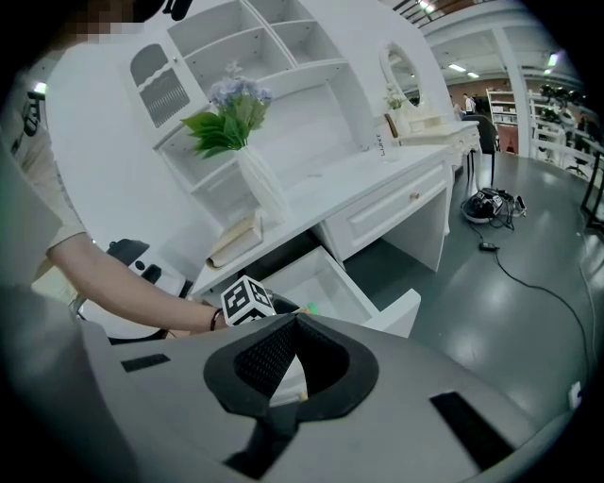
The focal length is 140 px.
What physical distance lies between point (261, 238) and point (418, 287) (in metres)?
0.96

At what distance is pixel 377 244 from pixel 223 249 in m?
1.16

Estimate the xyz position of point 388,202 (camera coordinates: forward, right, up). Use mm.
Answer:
(354, 246, 110)

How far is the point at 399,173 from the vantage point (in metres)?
0.32

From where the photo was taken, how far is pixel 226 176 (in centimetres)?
71.4

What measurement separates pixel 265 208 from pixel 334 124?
0.80 m

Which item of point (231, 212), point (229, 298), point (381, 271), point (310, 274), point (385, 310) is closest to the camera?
point (385, 310)

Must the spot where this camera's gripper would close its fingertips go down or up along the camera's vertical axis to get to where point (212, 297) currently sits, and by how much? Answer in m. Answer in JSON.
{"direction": "down", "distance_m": 0.113}

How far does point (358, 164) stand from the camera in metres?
0.54

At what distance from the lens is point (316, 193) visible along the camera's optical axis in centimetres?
44.8

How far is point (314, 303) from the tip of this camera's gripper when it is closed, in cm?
29.1

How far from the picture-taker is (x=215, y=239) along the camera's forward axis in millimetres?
841

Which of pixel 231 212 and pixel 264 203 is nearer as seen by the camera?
pixel 264 203

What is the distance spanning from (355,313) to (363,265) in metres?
0.83

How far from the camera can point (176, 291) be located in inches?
23.38

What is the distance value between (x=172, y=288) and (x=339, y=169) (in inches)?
40.24

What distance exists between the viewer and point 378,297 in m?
0.81

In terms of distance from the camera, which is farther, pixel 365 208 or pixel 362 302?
pixel 365 208

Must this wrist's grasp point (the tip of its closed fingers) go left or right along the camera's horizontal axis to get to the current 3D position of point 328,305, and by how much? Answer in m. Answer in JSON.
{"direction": "right", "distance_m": 0.081}

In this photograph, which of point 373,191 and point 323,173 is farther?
point 323,173

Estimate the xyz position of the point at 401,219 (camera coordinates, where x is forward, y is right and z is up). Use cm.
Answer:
(39.2, 32.0, 7.1)

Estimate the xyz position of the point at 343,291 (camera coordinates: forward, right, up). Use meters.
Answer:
(0.357, 0.116, -0.130)

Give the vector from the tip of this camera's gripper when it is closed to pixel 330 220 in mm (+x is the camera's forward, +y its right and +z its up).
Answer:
(221, 79, 104)

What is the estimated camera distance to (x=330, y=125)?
0.73m

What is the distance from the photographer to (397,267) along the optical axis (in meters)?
0.89

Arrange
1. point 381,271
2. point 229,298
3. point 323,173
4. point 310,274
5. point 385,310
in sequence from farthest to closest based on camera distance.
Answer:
point 381,271 > point 323,173 > point 310,274 > point 229,298 > point 385,310

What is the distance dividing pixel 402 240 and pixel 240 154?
1092 millimetres
